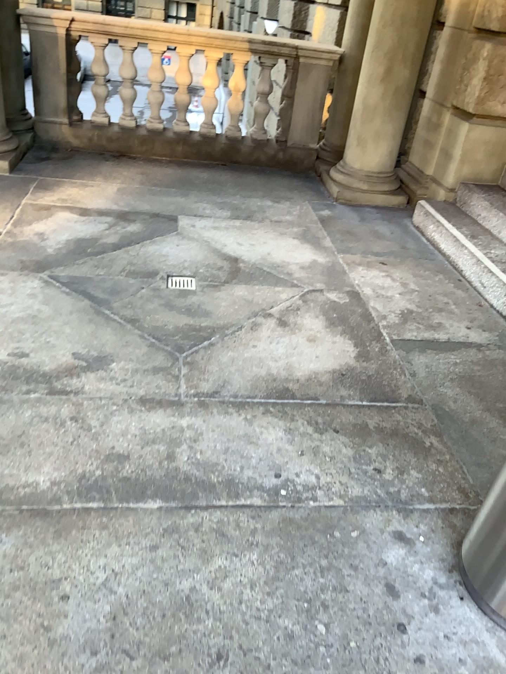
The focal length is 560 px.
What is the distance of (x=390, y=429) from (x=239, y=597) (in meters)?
0.91

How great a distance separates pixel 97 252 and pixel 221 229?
2.92 feet

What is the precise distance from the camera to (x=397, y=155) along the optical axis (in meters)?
4.59

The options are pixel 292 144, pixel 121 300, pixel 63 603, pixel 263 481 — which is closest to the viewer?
pixel 63 603

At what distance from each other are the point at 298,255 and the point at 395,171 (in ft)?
5.51

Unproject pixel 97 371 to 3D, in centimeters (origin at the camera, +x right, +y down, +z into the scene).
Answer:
(-60, 16, 219)

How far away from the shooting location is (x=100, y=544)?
1.53m

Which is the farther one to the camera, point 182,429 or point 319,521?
point 182,429

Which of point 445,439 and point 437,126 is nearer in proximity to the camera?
point 445,439

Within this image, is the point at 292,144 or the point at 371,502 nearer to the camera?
the point at 371,502

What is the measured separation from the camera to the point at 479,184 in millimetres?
4074

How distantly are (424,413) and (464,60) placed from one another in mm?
2825

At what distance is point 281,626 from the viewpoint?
1.40 m

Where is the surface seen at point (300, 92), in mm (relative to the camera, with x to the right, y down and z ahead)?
(405, -1991, 4707)

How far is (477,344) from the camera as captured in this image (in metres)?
2.69

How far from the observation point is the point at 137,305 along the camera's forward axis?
267 cm

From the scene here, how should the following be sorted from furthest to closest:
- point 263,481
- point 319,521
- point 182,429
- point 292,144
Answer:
point 292,144 → point 182,429 → point 263,481 → point 319,521

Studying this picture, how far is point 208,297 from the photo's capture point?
2826 mm

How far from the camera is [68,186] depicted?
13.1ft

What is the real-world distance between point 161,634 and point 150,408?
0.85m

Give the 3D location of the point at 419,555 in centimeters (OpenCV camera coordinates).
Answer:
(48, 66, 163)

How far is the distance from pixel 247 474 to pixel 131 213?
239 centimetres

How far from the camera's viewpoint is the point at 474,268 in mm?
3326
